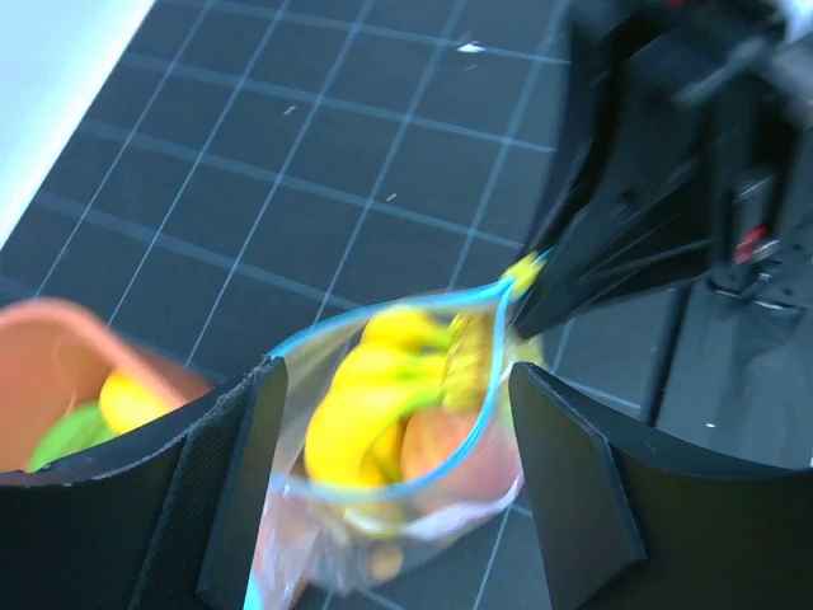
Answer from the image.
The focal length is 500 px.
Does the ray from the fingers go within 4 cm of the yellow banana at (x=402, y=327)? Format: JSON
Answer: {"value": false}
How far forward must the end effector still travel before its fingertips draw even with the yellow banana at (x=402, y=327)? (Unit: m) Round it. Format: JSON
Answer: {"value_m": 0.06}
